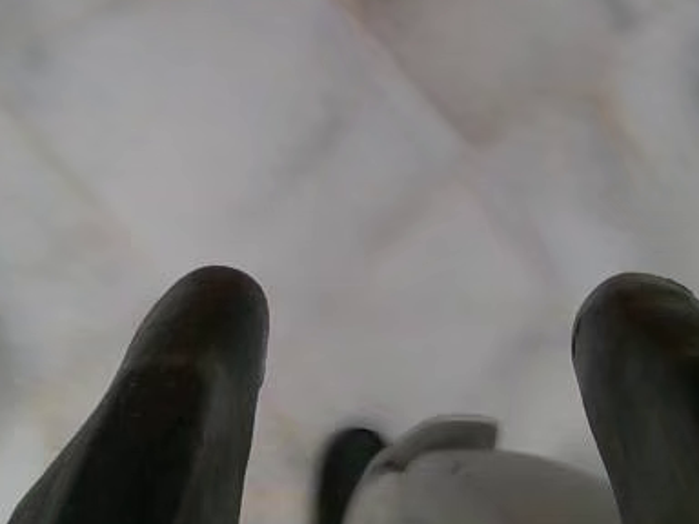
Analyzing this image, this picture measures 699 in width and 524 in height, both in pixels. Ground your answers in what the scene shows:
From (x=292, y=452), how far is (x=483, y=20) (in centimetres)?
44.0

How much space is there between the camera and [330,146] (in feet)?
2.190

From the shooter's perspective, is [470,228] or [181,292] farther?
[470,228]

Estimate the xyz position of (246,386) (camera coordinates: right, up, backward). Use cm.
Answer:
(-1.3, -1.6, -9.2)

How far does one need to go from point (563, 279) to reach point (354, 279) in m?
0.187

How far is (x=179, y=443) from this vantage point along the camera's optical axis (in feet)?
0.208

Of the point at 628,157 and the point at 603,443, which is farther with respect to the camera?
the point at 628,157

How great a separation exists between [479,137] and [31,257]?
40.9cm

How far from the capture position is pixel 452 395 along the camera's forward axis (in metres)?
0.628

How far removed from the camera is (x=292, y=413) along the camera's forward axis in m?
0.618

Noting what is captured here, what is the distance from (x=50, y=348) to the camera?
24.73 inches

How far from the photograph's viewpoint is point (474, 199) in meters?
0.664

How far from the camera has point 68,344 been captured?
62.9 centimetres

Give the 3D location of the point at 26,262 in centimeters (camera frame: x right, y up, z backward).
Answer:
(-27.8, -0.1, -64.0)

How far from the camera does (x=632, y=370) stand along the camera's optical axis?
84mm

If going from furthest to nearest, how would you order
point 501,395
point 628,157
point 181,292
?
point 628,157 → point 501,395 → point 181,292

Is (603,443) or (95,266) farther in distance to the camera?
(95,266)

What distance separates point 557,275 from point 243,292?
59.1cm

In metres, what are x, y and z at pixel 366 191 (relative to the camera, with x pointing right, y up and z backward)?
(0.015, 0.062, -0.660)

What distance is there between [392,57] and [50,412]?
0.435 metres

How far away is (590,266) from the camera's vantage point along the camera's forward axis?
2.164 feet

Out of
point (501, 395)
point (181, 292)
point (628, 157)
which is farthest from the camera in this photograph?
point (628, 157)

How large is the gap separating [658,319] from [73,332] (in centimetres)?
61.1
